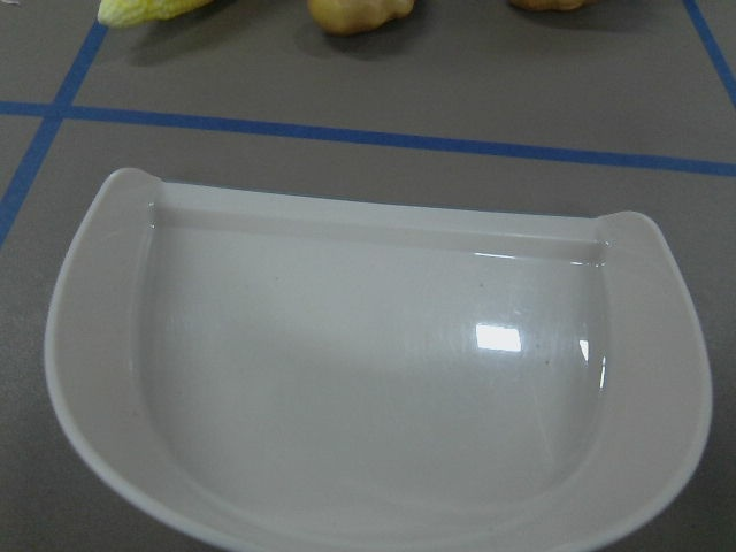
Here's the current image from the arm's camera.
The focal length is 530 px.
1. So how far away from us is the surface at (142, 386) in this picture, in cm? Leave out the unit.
20.6
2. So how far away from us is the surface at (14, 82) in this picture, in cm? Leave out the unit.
28.9
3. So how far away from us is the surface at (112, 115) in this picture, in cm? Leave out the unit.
28.2
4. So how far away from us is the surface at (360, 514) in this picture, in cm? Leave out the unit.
18.9
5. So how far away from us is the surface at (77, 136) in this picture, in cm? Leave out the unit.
27.2
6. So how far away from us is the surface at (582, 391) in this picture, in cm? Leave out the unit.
22.0
